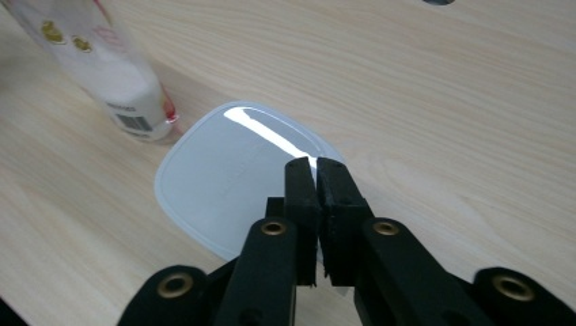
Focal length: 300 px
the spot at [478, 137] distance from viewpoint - 27.2 centimeters
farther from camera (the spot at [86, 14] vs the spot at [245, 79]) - the spot at [245, 79]
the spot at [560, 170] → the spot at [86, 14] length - 37.3 centimeters
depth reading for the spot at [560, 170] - 25.3 centimeters
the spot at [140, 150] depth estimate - 28.5 centimeters
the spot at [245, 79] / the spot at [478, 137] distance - 23.8 centimeters
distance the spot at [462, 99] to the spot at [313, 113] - 15.0 centimeters
